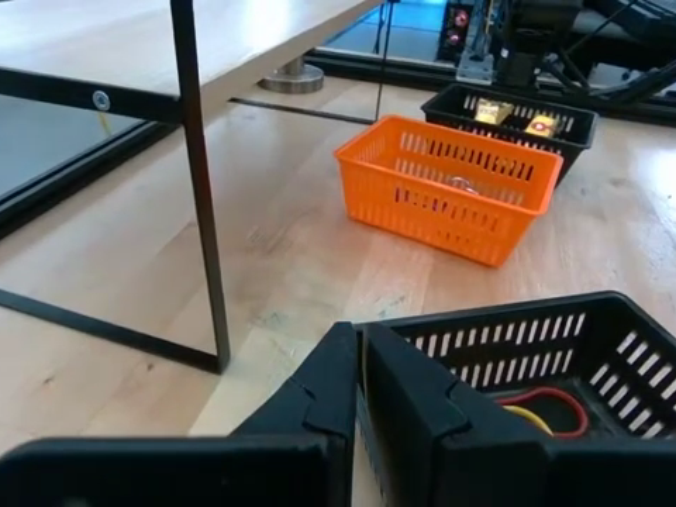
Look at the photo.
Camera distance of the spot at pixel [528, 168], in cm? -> 39.2
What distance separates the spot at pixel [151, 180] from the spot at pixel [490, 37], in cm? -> 53.9
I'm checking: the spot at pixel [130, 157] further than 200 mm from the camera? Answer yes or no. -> Yes.
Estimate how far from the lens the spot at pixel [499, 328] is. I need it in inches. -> 9.5
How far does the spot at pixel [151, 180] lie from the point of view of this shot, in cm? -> 41.6
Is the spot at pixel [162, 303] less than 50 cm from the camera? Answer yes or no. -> Yes.
